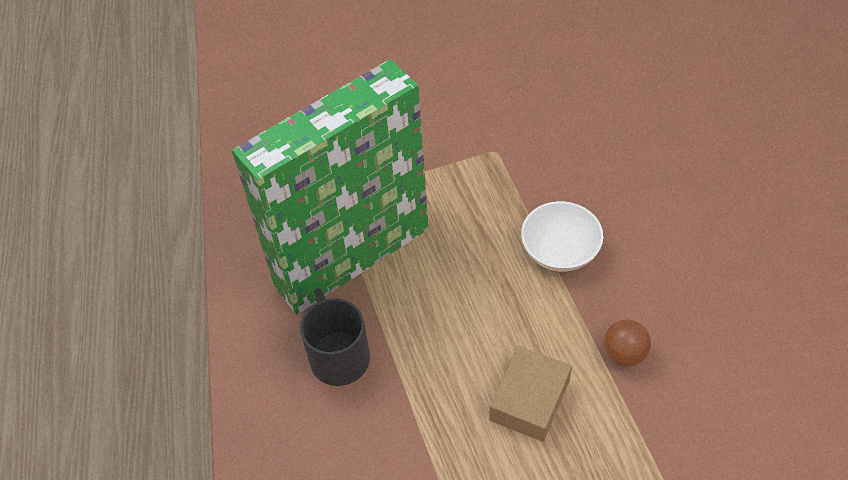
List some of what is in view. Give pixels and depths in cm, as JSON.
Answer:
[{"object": "mug", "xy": [332, 335], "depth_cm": 128.3}, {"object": "box", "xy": [338, 184], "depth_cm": 117.2}]

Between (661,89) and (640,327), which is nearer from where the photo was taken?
(640,327)

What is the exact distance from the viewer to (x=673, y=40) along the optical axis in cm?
155.6

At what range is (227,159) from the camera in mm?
1460

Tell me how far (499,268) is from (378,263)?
0.160 metres

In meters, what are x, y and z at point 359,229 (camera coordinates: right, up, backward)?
(-0.080, 0.013, -1.264)

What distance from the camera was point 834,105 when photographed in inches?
57.75

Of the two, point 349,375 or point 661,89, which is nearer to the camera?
point 349,375

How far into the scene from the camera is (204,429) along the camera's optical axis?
203.4 centimetres

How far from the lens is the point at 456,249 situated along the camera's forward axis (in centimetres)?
135.3

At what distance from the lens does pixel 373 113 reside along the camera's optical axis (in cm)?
112.4

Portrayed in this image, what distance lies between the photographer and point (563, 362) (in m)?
1.207

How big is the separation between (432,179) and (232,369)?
38.5 cm

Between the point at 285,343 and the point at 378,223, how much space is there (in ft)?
0.630

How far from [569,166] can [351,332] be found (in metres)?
0.397

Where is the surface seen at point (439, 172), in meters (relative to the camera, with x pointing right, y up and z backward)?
(0.022, 0.095, -1.429)

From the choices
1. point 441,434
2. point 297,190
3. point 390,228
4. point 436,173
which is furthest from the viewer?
point 436,173

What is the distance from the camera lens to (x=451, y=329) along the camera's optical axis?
1284 millimetres
